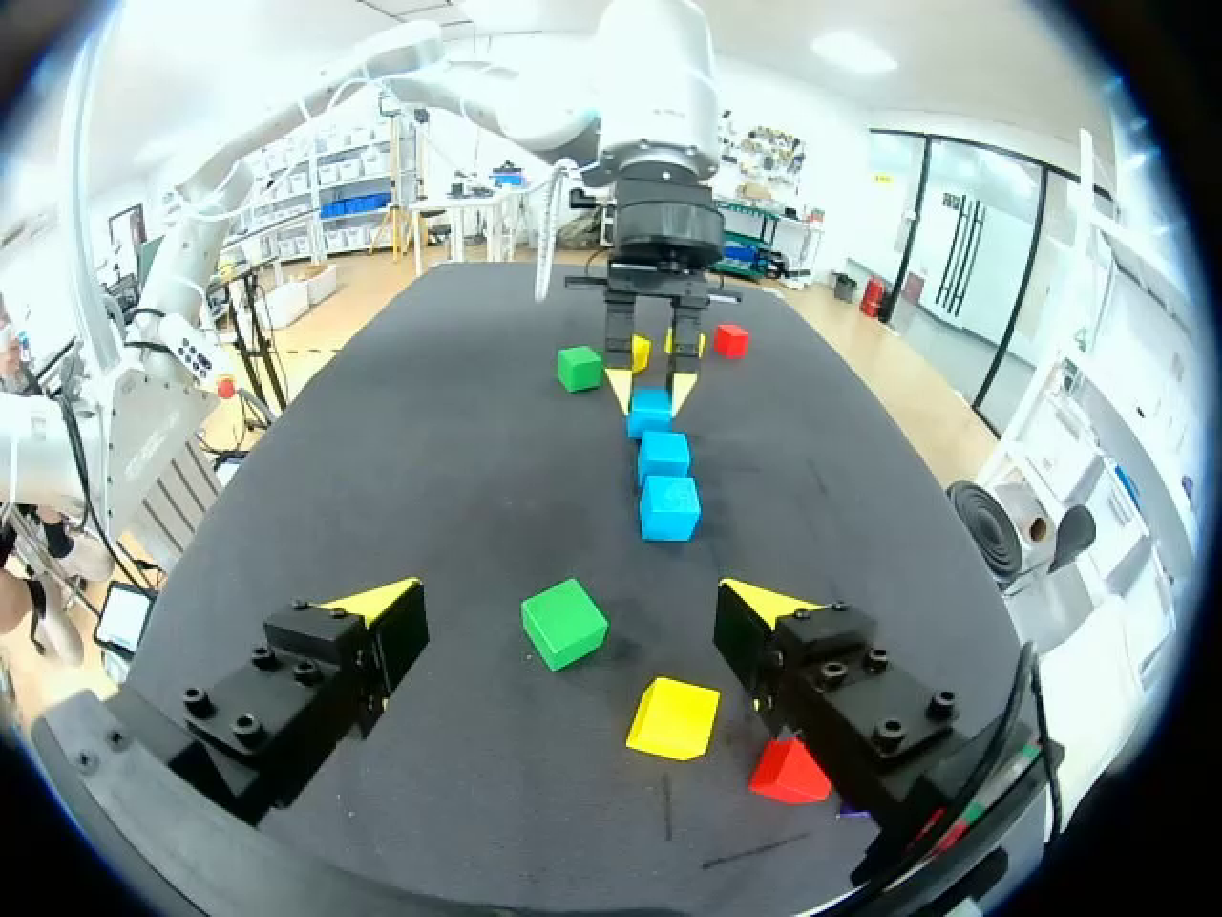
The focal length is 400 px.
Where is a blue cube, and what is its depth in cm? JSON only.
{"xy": [669, 497], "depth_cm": 23.6}
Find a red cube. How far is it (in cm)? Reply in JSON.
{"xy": [732, 339], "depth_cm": 44.3}
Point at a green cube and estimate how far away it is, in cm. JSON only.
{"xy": [562, 619], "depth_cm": 17.0}
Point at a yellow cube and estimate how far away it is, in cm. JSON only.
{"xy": [673, 726], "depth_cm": 13.1}
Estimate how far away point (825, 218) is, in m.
3.680
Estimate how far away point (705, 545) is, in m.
0.246
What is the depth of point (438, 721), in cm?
14.8
